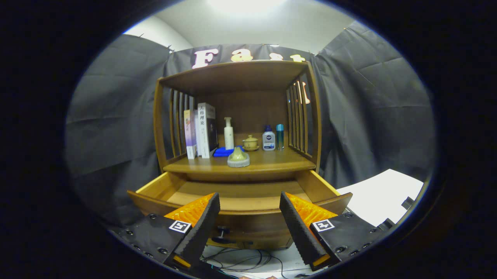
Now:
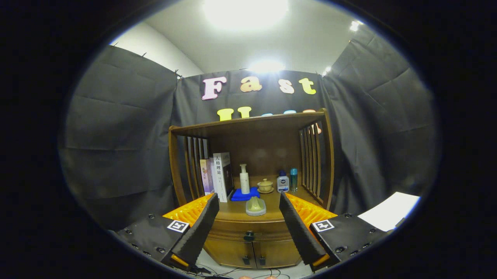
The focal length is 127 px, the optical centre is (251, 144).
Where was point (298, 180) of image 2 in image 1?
[285, 140]
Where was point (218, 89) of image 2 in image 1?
[209, 59]
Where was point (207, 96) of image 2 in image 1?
[197, 65]
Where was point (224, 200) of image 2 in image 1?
[206, 156]
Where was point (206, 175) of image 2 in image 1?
[189, 127]
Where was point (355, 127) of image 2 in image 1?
[344, 101]
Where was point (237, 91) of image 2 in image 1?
[228, 61]
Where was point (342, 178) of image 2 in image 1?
[330, 151]
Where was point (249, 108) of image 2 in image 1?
hidden
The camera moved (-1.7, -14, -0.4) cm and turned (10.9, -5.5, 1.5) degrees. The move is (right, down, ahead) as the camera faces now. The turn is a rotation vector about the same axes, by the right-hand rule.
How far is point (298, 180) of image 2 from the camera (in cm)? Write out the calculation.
Match in image 1: (285, 140)
Lens distortion: too large to triangulate
Depth by eye ≈ 66.6 cm
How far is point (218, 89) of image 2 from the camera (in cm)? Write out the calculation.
Match in image 1: (209, 59)
Lens distortion: too large to triangulate
Depth by eye ≈ 133.2 cm
